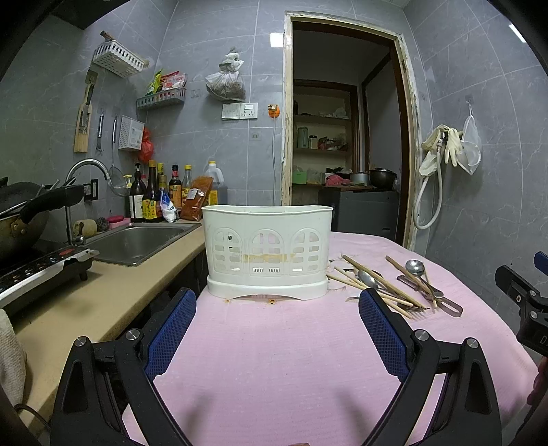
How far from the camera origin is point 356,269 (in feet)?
1.30

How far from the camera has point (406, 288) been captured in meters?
0.31

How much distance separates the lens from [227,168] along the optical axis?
3.074 feet

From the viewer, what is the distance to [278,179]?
95.5cm

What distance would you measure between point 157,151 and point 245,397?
112.2cm

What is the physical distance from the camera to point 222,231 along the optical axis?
0.28 metres

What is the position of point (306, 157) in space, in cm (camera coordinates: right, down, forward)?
(34.1, -81.3, 218.9)

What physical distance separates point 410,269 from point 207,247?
37.4cm

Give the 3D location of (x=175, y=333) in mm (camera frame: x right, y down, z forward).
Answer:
(-46, 47, 80)

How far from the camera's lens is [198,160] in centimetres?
92.5

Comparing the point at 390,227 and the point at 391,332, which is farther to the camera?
the point at 390,227

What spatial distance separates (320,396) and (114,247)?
0.79m

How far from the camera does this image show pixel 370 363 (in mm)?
160

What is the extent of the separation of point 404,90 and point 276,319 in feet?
4.42

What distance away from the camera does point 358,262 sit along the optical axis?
43.0 cm

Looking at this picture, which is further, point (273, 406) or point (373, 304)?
point (273, 406)

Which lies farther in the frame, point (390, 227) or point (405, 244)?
point (390, 227)

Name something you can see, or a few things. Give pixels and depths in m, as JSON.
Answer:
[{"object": "white holder", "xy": [267, 250], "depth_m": 0.276}, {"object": "sink", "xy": [137, 240], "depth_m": 0.716}]
